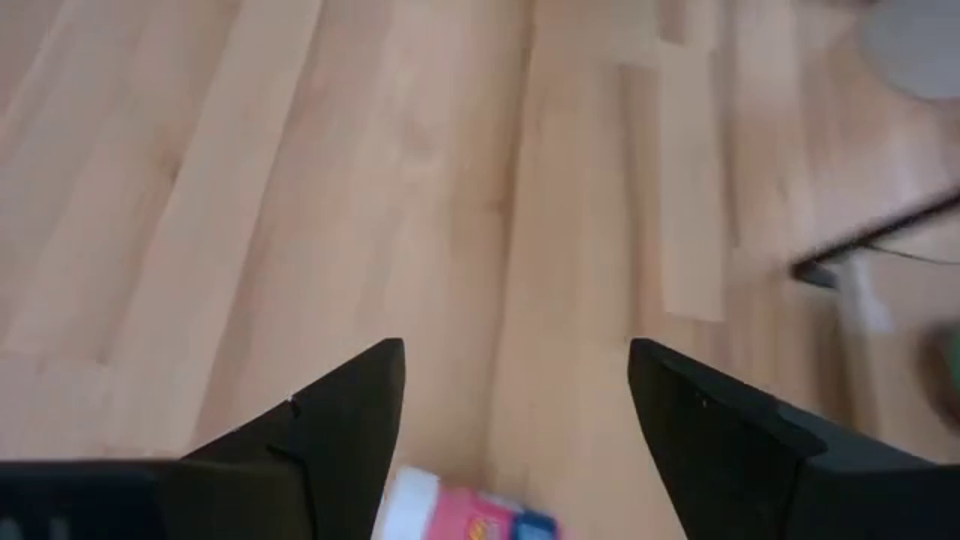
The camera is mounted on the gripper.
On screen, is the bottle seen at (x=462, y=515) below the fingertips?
yes
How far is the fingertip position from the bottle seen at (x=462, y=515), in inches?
4.7 inches
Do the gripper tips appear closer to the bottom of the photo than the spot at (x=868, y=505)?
no
